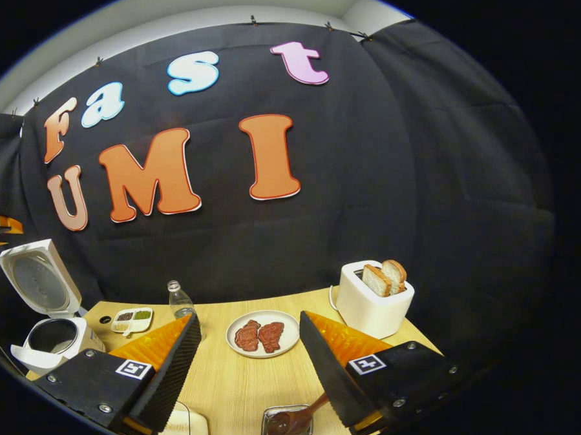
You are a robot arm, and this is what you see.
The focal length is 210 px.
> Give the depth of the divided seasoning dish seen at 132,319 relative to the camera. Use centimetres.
48.2 centimetres
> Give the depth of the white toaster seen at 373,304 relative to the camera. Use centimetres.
37.7 centimetres
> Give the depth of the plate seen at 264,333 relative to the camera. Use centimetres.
47.7 centimetres
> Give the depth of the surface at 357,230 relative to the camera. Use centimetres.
73.9 centimetres
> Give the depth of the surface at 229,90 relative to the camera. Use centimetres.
54.1 centimetres
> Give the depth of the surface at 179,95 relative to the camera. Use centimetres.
50.4 centimetres
